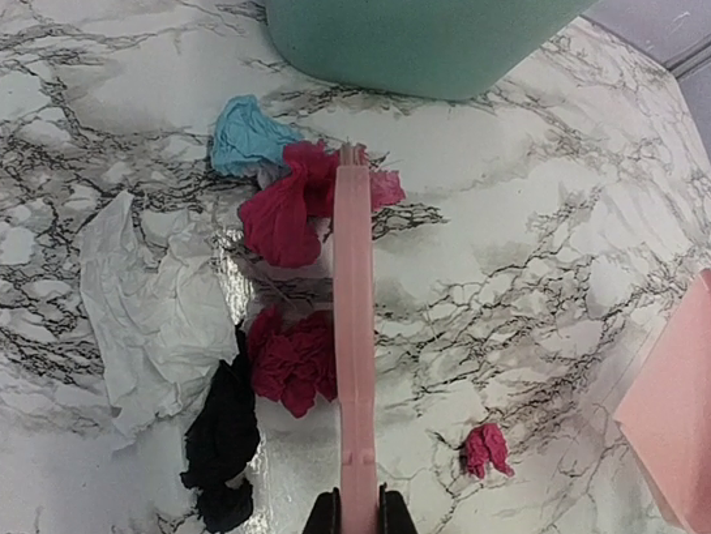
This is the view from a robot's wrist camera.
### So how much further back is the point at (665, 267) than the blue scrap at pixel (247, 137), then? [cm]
The gap is 15.8 centimeters.

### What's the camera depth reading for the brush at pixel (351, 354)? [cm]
Roughly 10.5 centimeters.

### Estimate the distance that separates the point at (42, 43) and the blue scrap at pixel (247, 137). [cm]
I get 16.6 centimeters.

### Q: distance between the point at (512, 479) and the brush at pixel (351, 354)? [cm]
Straight line: 21.0 centimeters.

